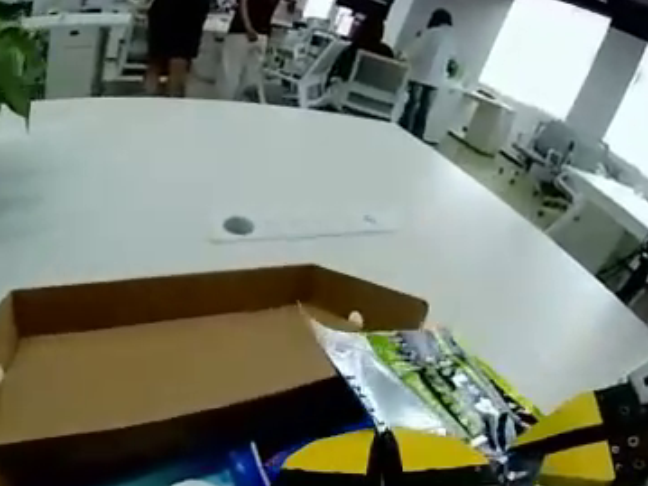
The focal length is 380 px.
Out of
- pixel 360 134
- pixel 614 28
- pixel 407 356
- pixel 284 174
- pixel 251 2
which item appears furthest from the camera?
pixel 614 28

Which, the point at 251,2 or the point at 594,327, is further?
the point at 251,2

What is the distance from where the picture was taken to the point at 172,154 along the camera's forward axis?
0.625m

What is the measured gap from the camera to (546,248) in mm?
727

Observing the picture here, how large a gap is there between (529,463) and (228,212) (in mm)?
469

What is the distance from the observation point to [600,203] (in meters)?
1.779

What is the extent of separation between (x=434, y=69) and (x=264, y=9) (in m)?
1.723

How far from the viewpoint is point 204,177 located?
1.915 ft

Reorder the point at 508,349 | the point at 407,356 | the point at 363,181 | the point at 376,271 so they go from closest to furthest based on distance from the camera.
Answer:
the point at 407,356 → the point at 508,349 → the point at 376,271 → the point at 363,181

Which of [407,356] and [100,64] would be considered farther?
[100,64]

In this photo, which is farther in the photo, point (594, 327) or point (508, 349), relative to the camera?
point (594, 327)

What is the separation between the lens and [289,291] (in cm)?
37.5

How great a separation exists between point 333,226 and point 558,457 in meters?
0.461

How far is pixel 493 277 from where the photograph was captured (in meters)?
0.561

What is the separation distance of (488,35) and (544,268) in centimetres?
590.3

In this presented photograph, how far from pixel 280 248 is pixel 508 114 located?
193.76 inches

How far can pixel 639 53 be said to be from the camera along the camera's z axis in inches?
125.03

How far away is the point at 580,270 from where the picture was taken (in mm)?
693

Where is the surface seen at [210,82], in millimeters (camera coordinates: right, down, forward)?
(-942, -1268, 2777)

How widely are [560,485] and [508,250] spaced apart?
60.3 centimetres

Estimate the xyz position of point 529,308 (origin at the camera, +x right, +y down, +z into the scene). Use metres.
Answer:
(0.309, 0.098, 0.514)

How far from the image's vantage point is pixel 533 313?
1.661 feet

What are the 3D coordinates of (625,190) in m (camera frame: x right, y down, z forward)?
(2.296, -0.446, 2.265)
